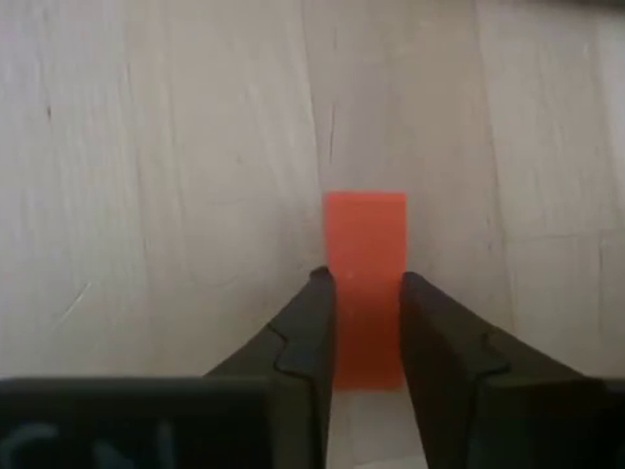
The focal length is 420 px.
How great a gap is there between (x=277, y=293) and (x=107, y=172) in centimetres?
5.1

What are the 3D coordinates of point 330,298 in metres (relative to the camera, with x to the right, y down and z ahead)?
(0.004, 0.014, 0.095)

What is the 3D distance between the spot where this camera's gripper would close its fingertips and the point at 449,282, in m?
0.023

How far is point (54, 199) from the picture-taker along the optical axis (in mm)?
103

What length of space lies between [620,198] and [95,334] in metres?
0.137

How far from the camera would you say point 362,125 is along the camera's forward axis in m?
0.106

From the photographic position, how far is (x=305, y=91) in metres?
0.105

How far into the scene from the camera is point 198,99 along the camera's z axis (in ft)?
0.343

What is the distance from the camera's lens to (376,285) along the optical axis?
0.100m

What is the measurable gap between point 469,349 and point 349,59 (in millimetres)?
75

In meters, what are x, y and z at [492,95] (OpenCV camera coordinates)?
(0.046, -0.036, 0.107)

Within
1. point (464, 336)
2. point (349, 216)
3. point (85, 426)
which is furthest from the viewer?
point (349, 216)

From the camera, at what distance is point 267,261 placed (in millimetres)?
104

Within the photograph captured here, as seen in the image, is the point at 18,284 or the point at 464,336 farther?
the point at 18,284

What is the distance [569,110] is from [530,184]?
2.2 cm

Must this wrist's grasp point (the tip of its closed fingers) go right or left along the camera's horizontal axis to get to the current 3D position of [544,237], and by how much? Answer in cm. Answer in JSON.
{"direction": "right", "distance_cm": 4.7}

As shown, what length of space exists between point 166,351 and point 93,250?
0.030 m

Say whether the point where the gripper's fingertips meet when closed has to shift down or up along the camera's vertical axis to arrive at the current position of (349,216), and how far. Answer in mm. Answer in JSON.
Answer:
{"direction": "up", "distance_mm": 22}

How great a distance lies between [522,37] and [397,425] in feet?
0.341

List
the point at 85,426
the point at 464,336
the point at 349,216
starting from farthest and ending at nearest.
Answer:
the point at 349,216 > the point at 464,336 > the point at 85,426

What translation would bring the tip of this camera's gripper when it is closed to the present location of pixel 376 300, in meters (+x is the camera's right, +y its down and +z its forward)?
(0.003, -0.003, -0.009)

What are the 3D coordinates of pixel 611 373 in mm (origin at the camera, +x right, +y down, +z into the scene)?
(77, 36, 107)

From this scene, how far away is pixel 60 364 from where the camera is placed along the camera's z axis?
102mm

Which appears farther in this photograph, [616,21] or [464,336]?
[616,21]

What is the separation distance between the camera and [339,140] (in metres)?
0.105

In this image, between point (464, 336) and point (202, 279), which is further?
point (202, 279)

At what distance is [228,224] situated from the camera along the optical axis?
0.104 m
